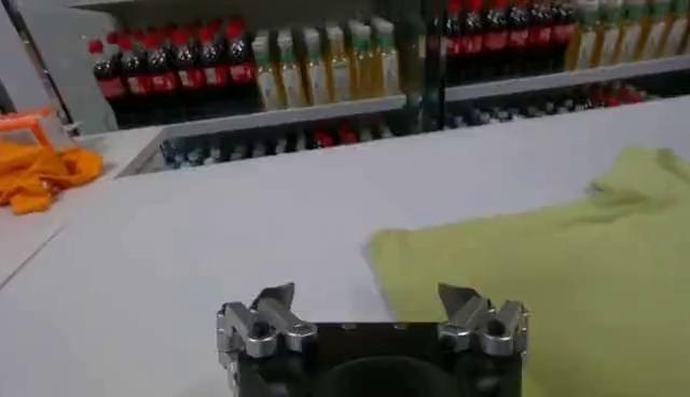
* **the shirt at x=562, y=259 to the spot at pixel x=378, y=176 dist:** 24.7 cm.
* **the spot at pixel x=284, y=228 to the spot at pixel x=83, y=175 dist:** 40.5 cm.
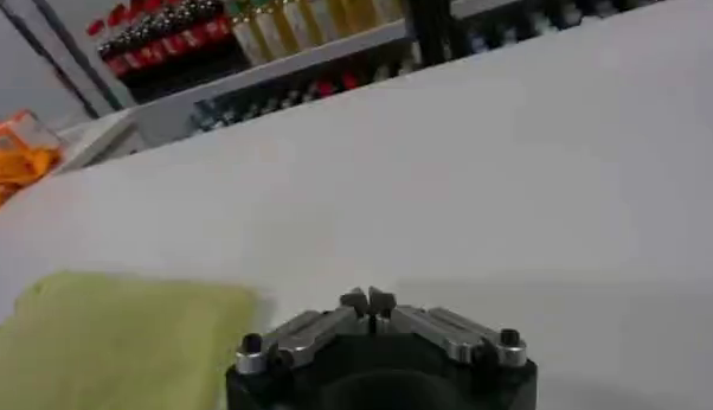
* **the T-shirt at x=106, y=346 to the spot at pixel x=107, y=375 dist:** 2.6 cm.
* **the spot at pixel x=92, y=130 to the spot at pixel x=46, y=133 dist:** 8.8 cm.
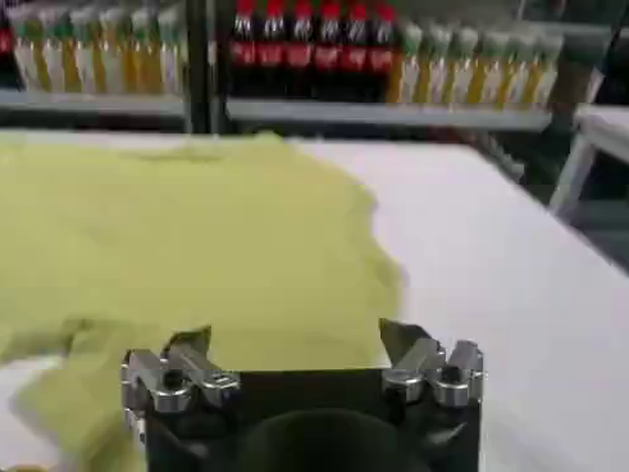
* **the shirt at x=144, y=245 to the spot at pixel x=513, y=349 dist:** 32.1 cm.
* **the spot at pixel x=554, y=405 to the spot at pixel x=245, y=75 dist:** 105.5 cm.
